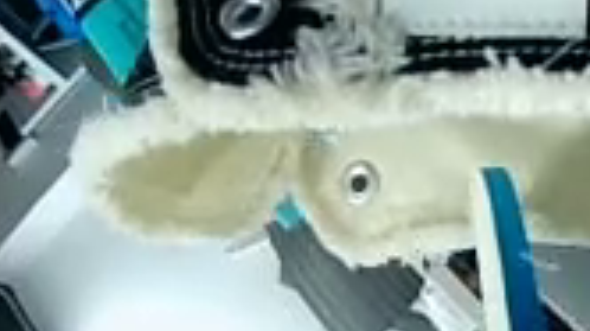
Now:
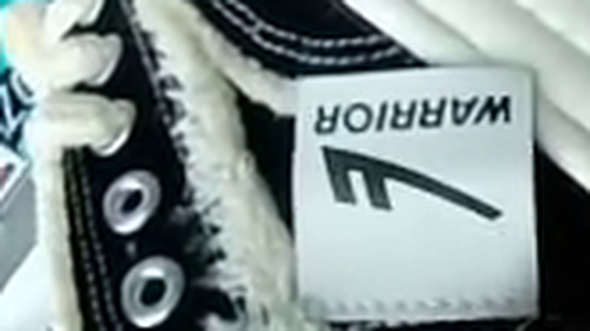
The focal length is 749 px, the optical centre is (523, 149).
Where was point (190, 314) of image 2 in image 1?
[283, 27]
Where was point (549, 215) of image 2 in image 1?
out of view
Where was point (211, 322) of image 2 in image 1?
[302, 30]
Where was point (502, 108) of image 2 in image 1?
out of view
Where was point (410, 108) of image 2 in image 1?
out of view
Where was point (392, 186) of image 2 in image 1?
out of view
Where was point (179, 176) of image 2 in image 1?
out of view
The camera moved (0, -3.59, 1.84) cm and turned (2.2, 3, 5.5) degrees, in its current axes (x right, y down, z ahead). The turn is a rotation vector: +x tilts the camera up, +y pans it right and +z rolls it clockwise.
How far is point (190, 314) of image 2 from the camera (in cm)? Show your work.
In image 1: (283, 27)
Lens distortion: too large to triangulate
Depth by eye ≈ 10.0 cm
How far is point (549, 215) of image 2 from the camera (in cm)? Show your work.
In image 1: out of view, so can't triangulate
Depth by eye ≈ 10.0 cm
